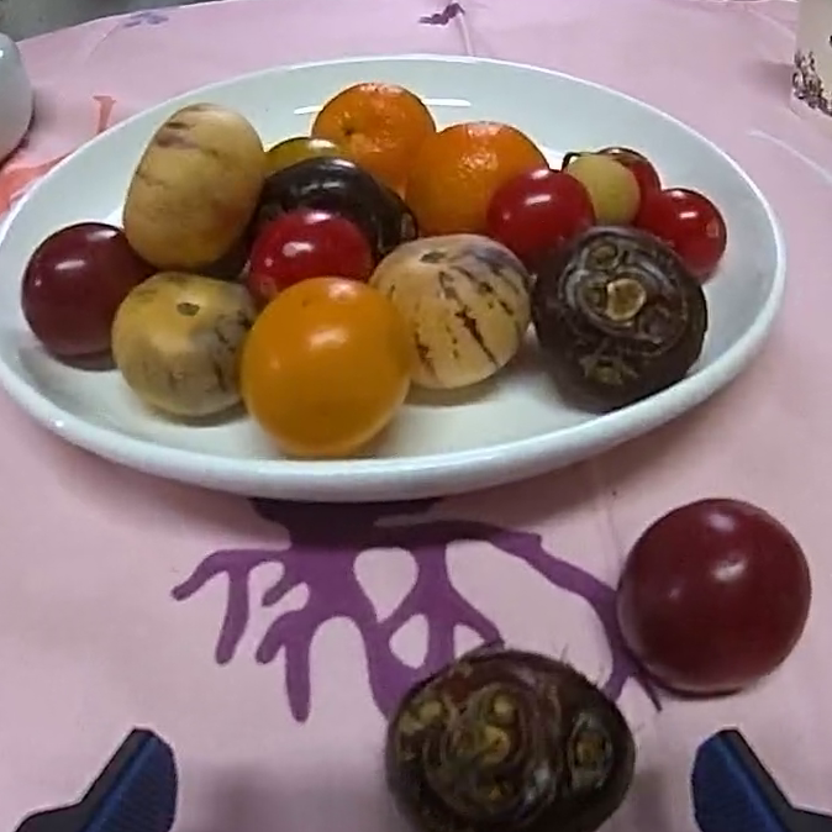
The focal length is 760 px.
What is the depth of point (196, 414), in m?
0.183
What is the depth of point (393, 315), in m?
0.162
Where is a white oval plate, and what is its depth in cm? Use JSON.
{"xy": [421, 463], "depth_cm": 14.4}
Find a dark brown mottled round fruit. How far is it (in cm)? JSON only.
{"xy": [510, 758], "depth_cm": 12.5}
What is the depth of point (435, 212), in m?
0.206
